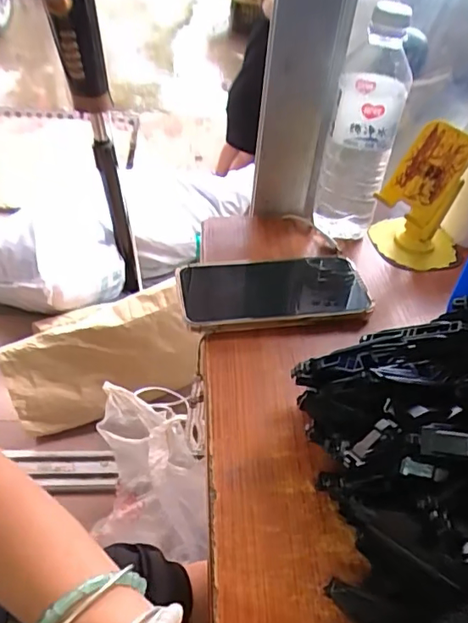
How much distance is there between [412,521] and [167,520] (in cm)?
53.2

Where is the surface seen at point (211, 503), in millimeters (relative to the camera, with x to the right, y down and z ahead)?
(-14, 121, 329)

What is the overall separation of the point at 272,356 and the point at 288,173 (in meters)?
0.23

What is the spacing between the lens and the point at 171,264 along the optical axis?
1334 mm

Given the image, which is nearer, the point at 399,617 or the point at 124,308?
the point at 399,617

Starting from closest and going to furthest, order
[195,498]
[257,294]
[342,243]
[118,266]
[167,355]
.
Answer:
[342,243] → [257,294] → [195,498] → [167,355] → [118,266]

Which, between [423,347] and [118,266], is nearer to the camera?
[423,347]

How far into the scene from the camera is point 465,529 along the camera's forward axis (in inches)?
10.40

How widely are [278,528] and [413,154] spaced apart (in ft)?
1.21

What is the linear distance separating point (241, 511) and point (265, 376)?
0.11m

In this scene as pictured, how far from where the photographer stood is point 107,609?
24.4cm

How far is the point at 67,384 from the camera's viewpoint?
987 millimetres

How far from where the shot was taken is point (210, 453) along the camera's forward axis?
0.35 m

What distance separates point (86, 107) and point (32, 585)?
33.91 inches

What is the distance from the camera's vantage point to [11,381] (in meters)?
0.98

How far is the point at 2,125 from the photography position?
206.4cm

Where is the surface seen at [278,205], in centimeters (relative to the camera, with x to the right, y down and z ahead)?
(5.2, -12.3, 60.3)

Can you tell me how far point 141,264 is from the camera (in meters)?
1.33

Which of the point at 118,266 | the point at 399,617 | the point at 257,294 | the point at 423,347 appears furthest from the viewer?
the point at 118,266

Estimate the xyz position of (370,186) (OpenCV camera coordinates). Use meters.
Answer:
(0.139, -0.127, 0.529)

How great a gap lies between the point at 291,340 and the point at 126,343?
23.66 inches

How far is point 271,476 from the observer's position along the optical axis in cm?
34.9

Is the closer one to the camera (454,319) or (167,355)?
(454,319)
